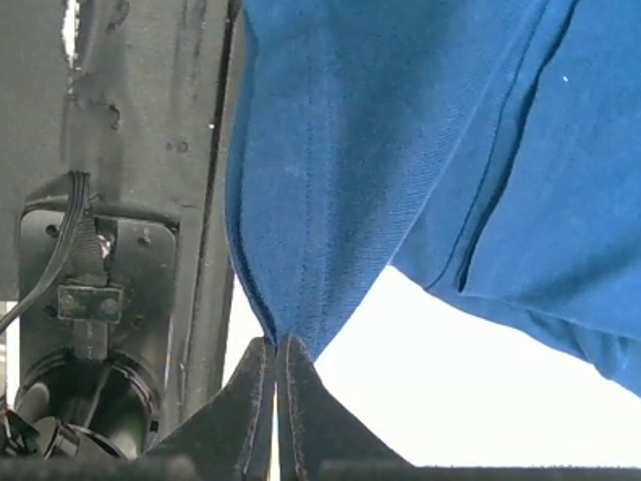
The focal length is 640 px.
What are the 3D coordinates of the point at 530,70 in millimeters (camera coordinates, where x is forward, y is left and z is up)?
(266, -85, 69)

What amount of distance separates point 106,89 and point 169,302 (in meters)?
0.099

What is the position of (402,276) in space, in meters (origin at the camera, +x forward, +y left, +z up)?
(0.308, -0.039, -0.017)

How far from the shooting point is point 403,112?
0.710ft

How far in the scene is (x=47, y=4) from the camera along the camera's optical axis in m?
0.249

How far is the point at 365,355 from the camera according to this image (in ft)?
1.051

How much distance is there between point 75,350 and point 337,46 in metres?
0.185

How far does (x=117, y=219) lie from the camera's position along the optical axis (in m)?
0.281

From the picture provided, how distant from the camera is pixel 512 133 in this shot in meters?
0.275

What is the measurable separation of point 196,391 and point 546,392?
184 mm

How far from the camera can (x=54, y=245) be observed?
0.282 metres

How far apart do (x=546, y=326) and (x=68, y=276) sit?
0.748 feet

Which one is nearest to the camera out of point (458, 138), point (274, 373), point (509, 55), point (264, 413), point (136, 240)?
point (264, 413)

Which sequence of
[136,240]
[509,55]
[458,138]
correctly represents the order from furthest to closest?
[136,240]
[509,55]
[458,138]

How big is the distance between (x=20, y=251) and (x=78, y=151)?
0.180 ft

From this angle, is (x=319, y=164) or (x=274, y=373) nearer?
(x=274, y=373)

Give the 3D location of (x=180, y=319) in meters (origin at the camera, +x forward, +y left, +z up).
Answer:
(0.302, 0.068, -0.038)

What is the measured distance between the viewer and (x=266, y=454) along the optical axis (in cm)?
8.1

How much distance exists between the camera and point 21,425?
21.4cm

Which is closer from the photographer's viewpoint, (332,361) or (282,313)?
(282,313)

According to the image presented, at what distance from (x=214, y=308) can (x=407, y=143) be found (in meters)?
0.139

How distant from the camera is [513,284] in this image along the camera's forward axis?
0.967 ft

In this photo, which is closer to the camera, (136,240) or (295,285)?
(295,285)
